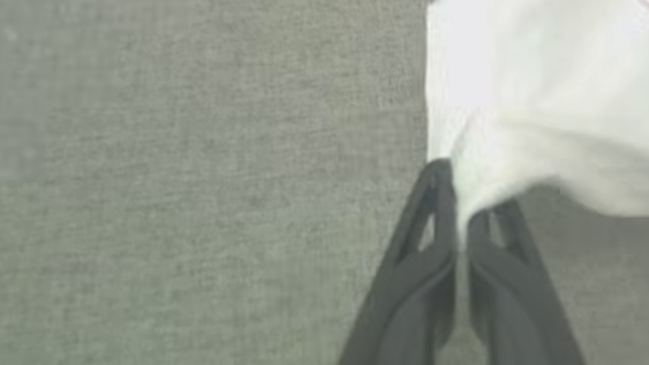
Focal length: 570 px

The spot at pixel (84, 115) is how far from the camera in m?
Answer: 0.194
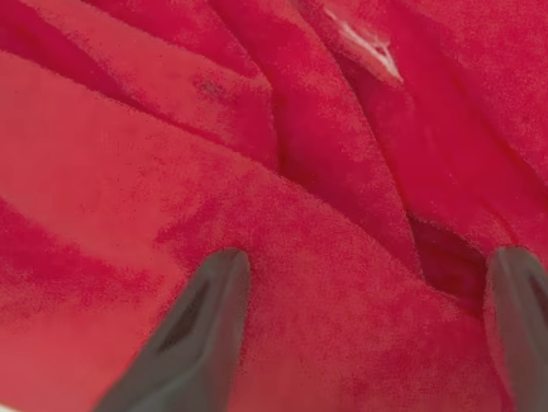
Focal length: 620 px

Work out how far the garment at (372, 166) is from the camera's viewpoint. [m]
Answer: 0.131
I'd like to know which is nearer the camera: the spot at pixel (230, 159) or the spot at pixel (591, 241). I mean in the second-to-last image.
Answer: spot at pixel (591, 241)
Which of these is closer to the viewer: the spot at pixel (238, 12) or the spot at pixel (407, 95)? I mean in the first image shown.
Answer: spot at pixel (407, 95)
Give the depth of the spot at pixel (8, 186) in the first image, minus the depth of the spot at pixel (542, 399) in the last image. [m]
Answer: 0.113
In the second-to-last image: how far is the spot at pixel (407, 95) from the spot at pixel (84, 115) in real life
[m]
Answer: 0.098
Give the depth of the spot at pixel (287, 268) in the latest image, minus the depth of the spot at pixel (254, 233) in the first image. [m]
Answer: -0.051
